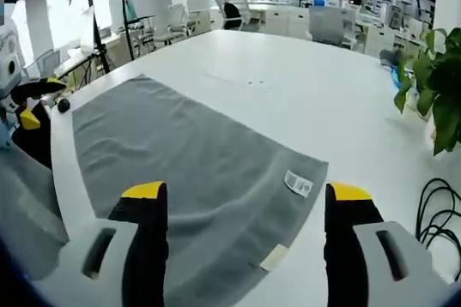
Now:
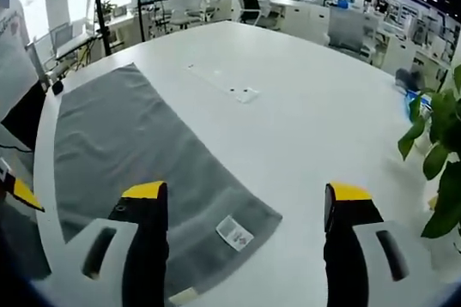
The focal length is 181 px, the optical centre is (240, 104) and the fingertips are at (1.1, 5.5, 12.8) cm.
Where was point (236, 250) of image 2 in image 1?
[304, 197]
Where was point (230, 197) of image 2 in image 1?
[283, 158]
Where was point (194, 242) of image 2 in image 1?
[267, 200]
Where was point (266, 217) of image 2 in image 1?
[316, 165]
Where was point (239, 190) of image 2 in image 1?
[287, 152]
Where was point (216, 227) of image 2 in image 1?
[284, 180]
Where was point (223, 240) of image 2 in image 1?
[291, 190]
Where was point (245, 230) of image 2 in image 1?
[305, 179]
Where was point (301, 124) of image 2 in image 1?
[315, 101]
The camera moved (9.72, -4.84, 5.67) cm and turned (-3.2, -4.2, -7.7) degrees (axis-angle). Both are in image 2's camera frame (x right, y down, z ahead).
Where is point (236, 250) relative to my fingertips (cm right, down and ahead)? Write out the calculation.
Same point in image 1: (304, 197)
Lens distortion: too large to triangulate
Depth by eye: about 17.3 cm
Right of the camera: about -0.5 cm
Down from the camera: about 18.5 cm
From the fingertips = (right, down, depth) - fingertips = (-0.5, 18.5, 17.3) - (1.1, 5.5, 12.8) = (-1.6, 13.0, 4.5) cm
Between the fingers? no
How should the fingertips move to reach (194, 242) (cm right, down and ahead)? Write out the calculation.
Same point in image 1: (267, 200)
Lens distortion: too large to triangulate
Depth by eye: about 17.9 cm
Right of the camera: about -6.0 cm
Down from the camera: about 17.9 cm
From the fingertips = (right, down, depth) - fingertips = (-6.0, 17.9, 17.9) - (1.1, 5.5, 12.8) = (-7.1, 12.4, 5.1) cm
Between the fingers? no
